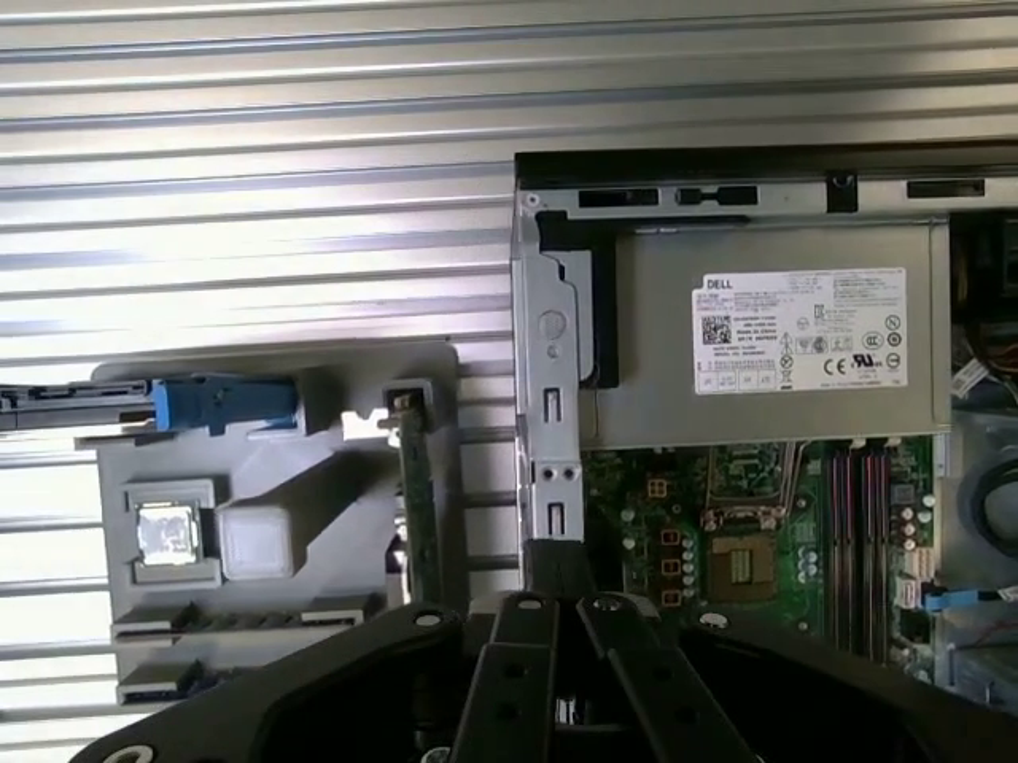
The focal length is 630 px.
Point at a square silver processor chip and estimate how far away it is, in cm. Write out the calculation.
Location: (167, 525)
Endpoints: (137, 534), (199, 534)
Size in the image = 199 - 137 = 62 px
True size ≈ 3.6 cm
Distance = focal length × true size / size in the image = 630 × 3.6 / 62 = 36.6 cm
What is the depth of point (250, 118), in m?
0.370
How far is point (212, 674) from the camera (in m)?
0.377
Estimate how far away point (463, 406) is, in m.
0.380
